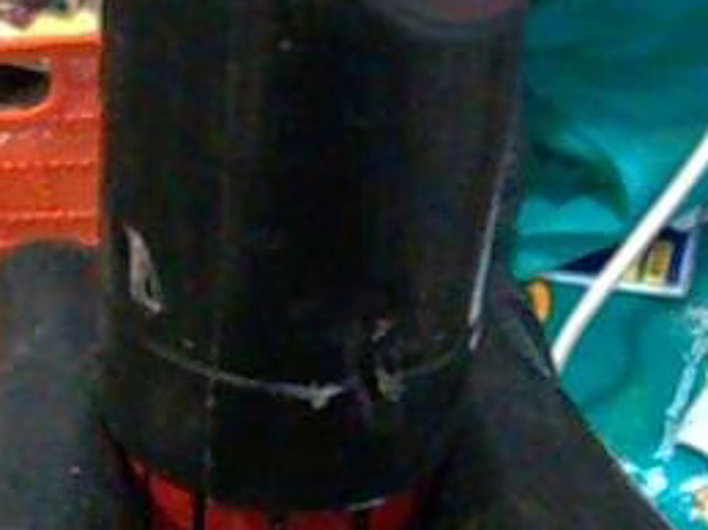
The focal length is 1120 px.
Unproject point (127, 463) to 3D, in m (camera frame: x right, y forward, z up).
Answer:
(-0.014, 0.069, -0.012)

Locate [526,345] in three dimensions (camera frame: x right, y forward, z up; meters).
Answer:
(0.012, 0.083, -0.006)

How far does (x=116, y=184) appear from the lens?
61 millimetres

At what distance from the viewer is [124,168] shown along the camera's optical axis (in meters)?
0.059

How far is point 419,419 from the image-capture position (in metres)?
0.065

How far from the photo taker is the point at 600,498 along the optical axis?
67 mm

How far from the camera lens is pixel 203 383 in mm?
61

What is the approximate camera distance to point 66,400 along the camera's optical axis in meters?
0.069

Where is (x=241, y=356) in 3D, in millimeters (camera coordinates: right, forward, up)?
(-6, 60, -5)

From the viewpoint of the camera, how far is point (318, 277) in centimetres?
5.7

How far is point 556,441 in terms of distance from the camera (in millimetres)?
71

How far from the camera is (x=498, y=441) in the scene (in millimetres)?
70

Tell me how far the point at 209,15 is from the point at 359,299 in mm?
16
